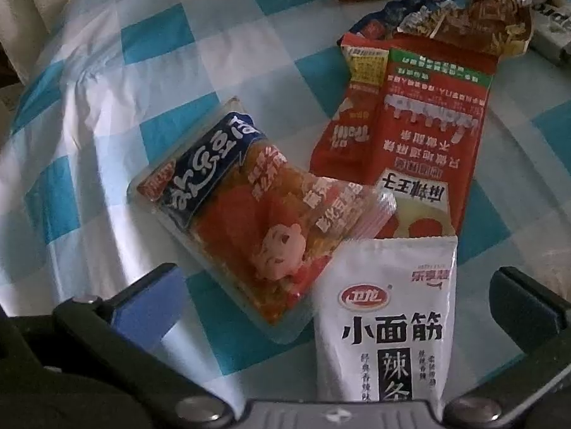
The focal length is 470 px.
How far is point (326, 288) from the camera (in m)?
0.213
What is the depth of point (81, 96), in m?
0.300
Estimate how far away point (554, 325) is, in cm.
9.4
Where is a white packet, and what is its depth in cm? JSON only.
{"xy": [384, 298], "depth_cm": 20.9}
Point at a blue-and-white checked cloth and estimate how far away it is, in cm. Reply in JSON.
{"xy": [198, 21], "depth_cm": 34.1}
